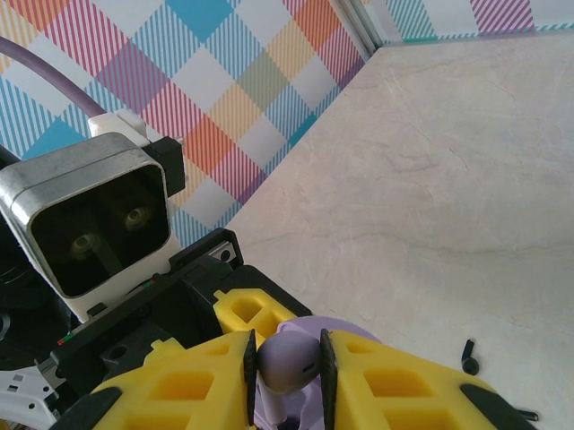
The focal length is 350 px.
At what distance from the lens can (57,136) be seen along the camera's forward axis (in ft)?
1.891

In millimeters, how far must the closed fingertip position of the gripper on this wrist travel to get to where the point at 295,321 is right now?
22

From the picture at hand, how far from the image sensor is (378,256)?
443 millimetres

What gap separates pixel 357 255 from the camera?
1.522 feet

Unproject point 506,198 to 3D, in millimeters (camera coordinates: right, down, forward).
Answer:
(244, -20, 382)

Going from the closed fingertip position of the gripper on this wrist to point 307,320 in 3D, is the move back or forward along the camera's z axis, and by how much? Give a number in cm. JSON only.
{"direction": "forward", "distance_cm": 2.1}

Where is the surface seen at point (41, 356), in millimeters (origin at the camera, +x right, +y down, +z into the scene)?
(-148, 86, 215)

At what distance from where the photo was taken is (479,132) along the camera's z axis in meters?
0.456

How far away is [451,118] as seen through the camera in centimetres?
49.9

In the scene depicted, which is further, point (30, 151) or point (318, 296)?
point (30, 151)

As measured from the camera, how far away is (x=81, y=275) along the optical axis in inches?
4.42

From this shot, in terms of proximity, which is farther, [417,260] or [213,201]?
[213,201]

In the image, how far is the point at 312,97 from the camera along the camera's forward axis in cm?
78.5

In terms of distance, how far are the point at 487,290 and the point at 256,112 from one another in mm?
549

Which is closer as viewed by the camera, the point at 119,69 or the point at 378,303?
the point at 378,303

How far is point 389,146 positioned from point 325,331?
1.652ft

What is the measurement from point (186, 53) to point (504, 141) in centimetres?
52.9

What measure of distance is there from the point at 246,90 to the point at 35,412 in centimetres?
60.2

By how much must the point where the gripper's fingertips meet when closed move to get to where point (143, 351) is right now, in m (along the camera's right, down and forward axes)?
(-0.049, 0.011, 0.027)

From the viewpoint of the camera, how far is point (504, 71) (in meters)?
0.489

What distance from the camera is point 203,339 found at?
16.1cm

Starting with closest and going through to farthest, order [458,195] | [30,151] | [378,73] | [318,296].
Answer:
[458,195] < [318,296] < [30,151] < [378,73]

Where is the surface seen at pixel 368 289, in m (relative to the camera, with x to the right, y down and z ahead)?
(0.103, 0.089, 0.424)

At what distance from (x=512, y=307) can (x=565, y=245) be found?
0.247 feet

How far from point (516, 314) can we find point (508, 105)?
0.283 meters

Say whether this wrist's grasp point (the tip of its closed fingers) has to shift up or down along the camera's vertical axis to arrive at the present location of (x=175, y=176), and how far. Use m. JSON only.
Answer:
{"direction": "up", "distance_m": 0.051}

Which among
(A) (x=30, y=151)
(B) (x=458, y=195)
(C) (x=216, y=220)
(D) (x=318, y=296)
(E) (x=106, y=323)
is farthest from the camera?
(C) (x=216, y=220)
